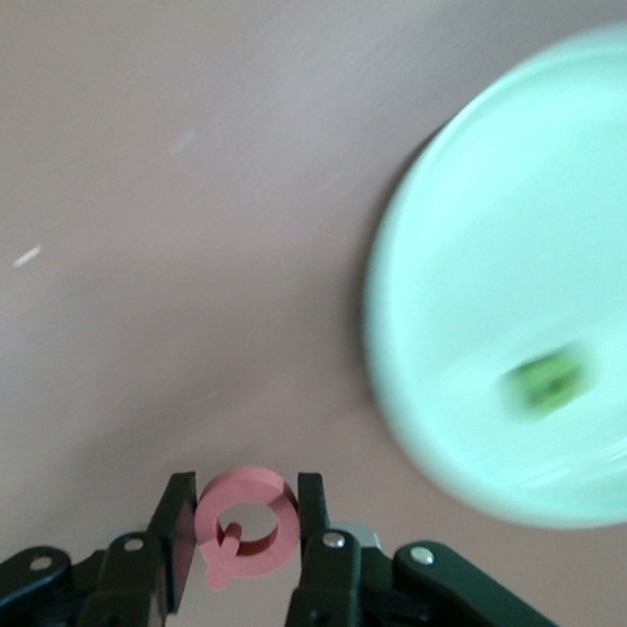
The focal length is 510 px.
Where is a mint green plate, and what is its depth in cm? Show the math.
Position in the image: (529, 284)
Endpoints: (529, 60), (529, 523)
Size in the image = 523 - 60 = 463 px
Physical size ≈ 19.1 cm
Depth = focal length · physical size / size in the image = 510 · 19.1 / 463 = 21.0 cm
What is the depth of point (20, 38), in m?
0.197
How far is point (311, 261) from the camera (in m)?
0.218
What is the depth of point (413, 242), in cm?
20.9
